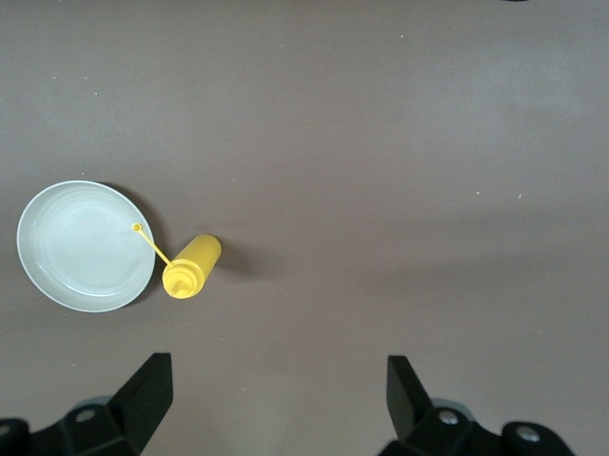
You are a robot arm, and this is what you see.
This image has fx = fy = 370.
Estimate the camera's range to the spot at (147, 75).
That's 50.8 cm.
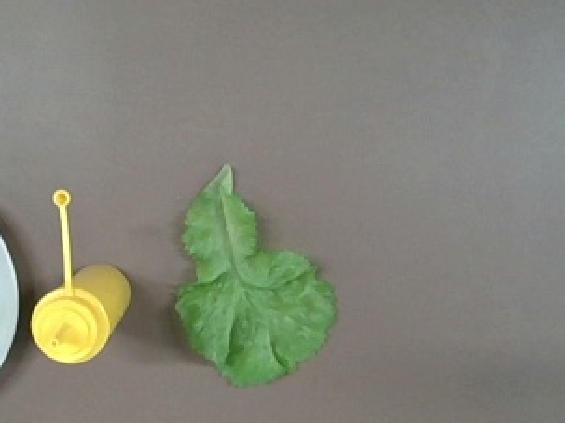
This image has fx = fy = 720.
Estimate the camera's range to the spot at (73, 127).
That's 55.7 cm.
